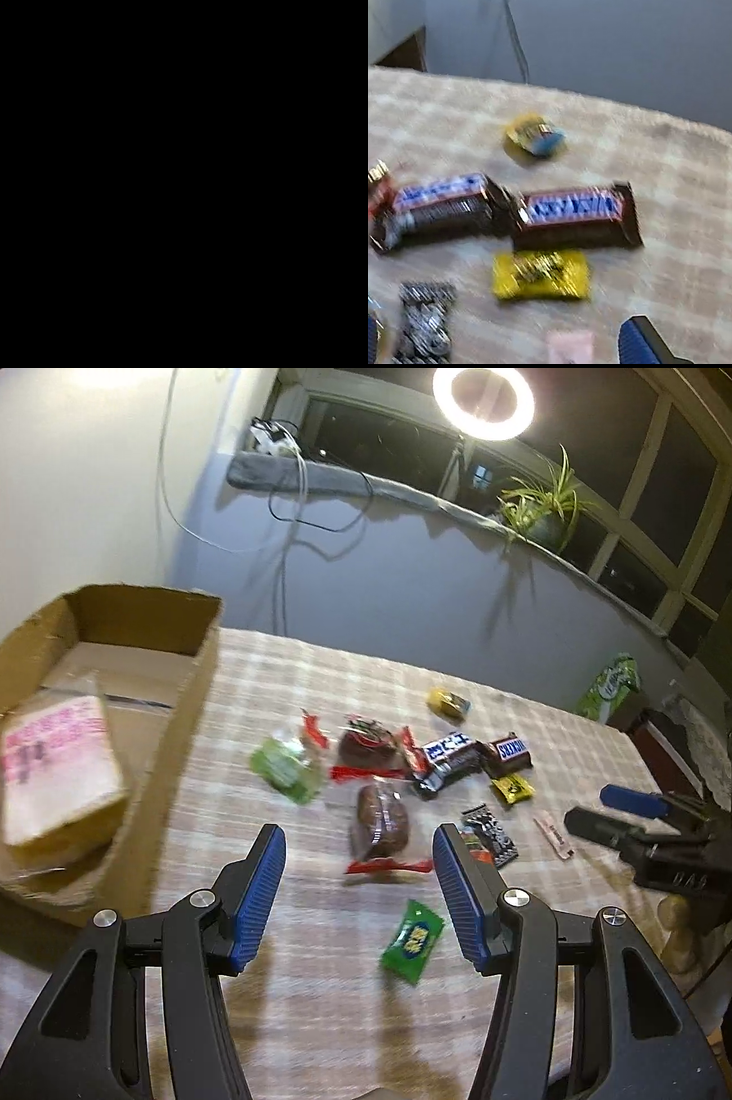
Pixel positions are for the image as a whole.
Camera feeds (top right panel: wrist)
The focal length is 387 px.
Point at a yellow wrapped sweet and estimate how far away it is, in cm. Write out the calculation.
Position in the image: (541, 276)
Edge pixels: (491, 277), (590, 275)
Size in pixels = sqrt((590 - 491)^2 + (277 - 275)^2) = 99 px
True size ≈ 5.0 cm
Depth = focal length * true size / size in pixels = 387 * 5.0 / 99 = 19.5 cm
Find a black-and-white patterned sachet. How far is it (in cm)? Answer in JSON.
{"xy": [424, 336], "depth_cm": 17.7}
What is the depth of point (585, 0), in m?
0.584
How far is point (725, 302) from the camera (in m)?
0.176
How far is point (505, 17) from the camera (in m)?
0.675
